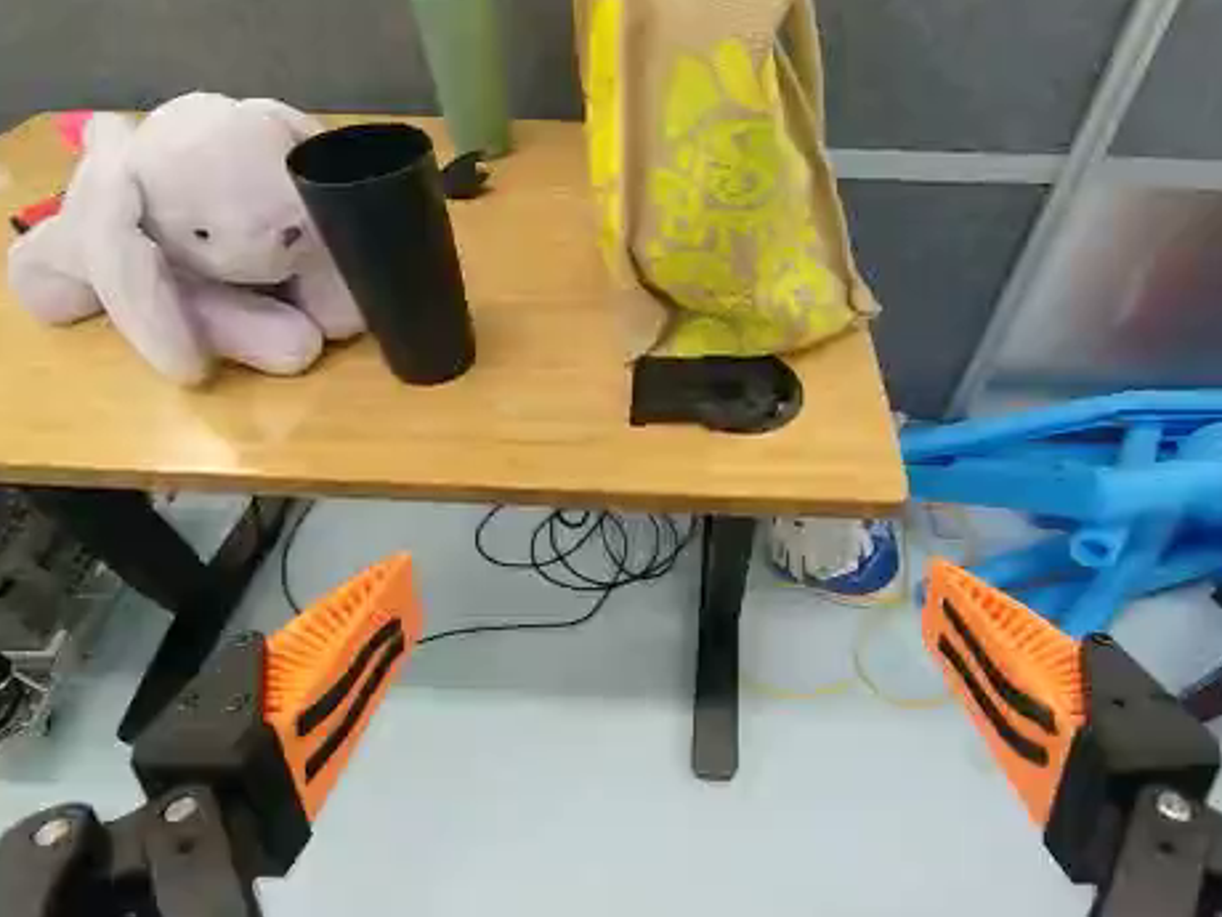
(1) Seen by the camera, which item is not farther left, the lavender plush toy or the green cylinder @ <452, 6>?
Solution: The green cylinder.
(2) Supposing the image were spun a quarter turn twice, would the black cylindrical cup lie to the right or left of the lavender plush toy?
Solution: Left.
(3) If something struck the black cylindrical cup on its right as seen in the photo, would the black cylindrical cup move toward the middle or the edge of the frame?
Solution: The edge.
